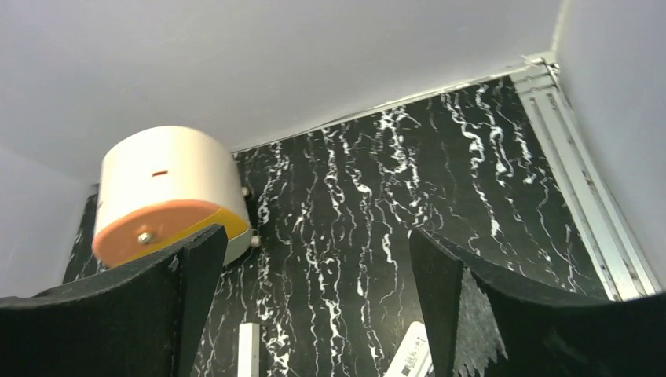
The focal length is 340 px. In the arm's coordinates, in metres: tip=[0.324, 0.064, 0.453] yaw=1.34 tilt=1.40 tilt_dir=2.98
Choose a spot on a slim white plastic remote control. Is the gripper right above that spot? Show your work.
Slim white plastic remote control: at (412, 361)
Going straight down, the gripper lands at: (433, 337)
Offset right in the picture ≈ -0.032 m
Offset up in the picture ≈ -0.032 m
Picture right, in the arm's axes = (cos(yaw), sin(yaw)) = (cos(1.34), sin(1.34)) = (0.229, 0.973)
Picture up, in the arm's axes = (-sin(yaw), cos(yaw)) = (-0.973, 0.229)
Move = offset right × picture right + offset up × picture up = -0.032 × (0.229, 0.973) + (-0.032) × (-0.973, 0.229) = (0.024, -0.038) m
Goal = tip + move = (0.324, 0.064) + (0.024, -0.038) = (0.348, 0.026) m
Length of the move = √(0.024² + (-0.038)²) = 0.045 m
Lined up (within 0.02 m)? 0.045 ≥ 0.02, so no
